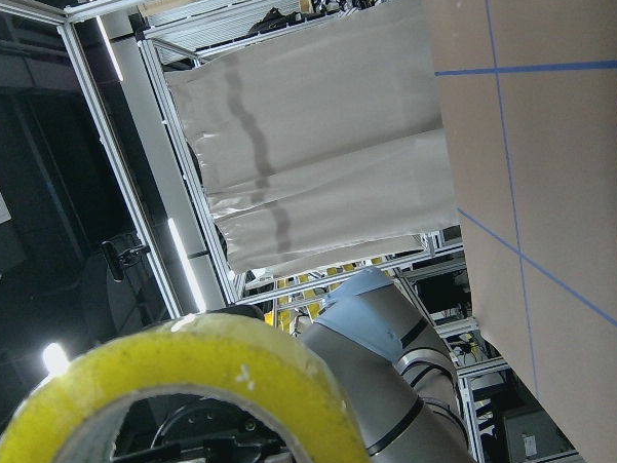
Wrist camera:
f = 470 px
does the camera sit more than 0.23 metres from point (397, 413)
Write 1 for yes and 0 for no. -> 1
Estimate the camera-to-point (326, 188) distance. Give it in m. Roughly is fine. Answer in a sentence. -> Point (326, 188) has a depth from the camera of 2.0 metres.
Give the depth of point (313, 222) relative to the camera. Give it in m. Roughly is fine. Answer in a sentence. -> The distance from the camera to point (313, 222) is 2.1 metres.
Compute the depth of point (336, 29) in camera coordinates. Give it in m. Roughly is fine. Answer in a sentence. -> Point (336, 29) is at a depth of 1.9 metres.
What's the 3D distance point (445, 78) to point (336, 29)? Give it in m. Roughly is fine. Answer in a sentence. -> From point (445, 78) to point (336, 29) it is 0.8 metres.
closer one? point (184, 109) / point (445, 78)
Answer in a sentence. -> Looking at point (184, 109) and point (445, 78), what sits nearer the lens is point (445, 78).
